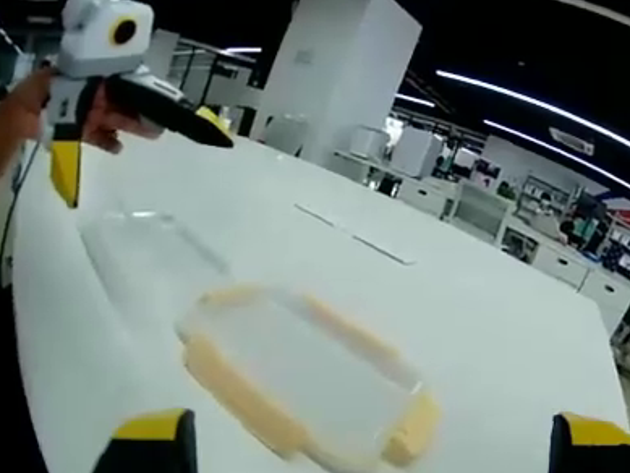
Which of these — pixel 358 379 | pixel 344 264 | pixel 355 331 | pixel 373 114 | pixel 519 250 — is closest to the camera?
pixel 358 379

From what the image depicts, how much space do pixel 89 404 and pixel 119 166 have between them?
0.672m

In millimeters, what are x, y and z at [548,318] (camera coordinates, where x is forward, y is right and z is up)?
(543, 455, -155)

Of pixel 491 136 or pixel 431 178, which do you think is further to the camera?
pixel 491 136

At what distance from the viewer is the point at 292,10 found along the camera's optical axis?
396.2 centimetres

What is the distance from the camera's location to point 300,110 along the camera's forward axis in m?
3.357

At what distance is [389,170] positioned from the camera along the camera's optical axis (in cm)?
270.6

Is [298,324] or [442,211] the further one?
[442,211]

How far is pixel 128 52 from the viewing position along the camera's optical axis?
0.230 m

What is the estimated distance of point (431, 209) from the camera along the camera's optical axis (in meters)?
2.486

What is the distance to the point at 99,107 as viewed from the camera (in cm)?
26.5

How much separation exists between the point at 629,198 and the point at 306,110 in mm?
5585

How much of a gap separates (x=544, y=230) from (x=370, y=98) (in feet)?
7.357

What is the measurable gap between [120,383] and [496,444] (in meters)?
0.303

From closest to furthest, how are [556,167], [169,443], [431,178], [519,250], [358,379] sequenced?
[169,443] → [358,379] → [519,250] → [431,178] → [556,167]

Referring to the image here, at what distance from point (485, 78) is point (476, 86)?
394mm

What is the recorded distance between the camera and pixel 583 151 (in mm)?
4346

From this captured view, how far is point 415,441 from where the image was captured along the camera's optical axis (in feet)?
0.676

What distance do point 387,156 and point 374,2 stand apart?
1.690 m

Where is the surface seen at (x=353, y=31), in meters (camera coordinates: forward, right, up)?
(2.951, 0.303, 2.051)

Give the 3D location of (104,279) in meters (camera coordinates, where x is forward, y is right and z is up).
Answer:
(0.305, -0.221, -0.038)

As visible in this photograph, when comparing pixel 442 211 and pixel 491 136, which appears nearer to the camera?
pixel 442 211

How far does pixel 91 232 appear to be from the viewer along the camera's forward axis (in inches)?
15.04
